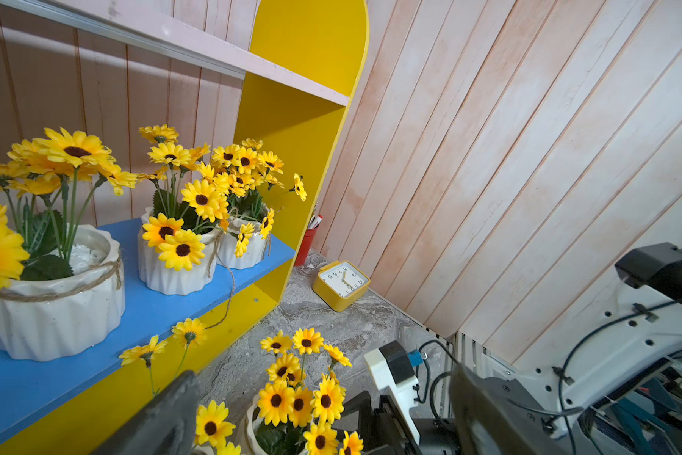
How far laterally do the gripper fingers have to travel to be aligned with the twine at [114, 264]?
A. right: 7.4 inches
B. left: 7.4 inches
B. left: 7.4 inches
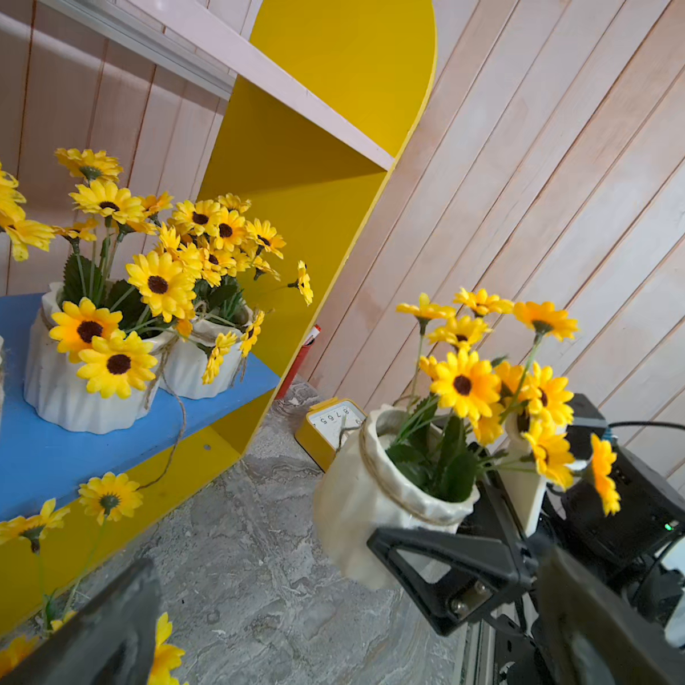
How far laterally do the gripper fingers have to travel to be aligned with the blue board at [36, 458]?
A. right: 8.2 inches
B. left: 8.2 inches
B. left: 8.2 inches
